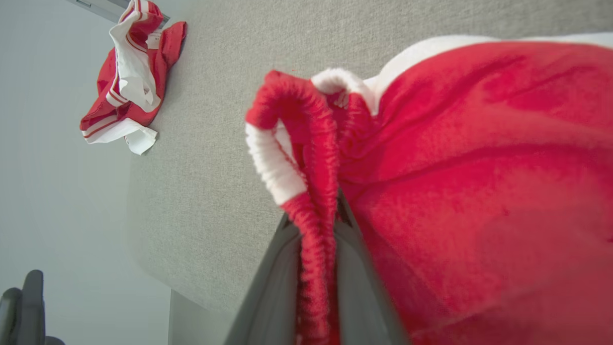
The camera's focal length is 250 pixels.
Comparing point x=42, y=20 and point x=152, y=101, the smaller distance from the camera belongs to point x=152, y=101.
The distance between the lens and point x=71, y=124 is 69.5 centimeters.
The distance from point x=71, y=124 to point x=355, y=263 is 95.0 centimeters.
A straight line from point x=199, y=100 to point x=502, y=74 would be 31.0 centimeters long.
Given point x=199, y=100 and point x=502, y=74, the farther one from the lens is point x=199, y=100.
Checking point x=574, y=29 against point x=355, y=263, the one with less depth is point x=355, y=263.
